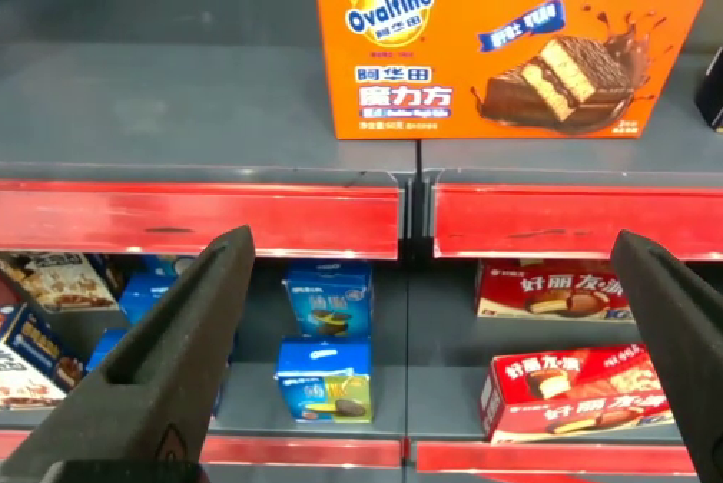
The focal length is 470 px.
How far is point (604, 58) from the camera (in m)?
0.227
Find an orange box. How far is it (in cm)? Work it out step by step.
Position in the image: (451, 69)
Edge pixels: (327, 69), (670, 69)
Apparent span = 670 − 327 = 343 px
Physical span ≈ 17.1 cm
Depth = focal length × physical span ÷ apparent span = 470 × 17.1 ÷ 343 = 23.4 cm
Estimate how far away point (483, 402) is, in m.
0.523
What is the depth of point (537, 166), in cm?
24.9
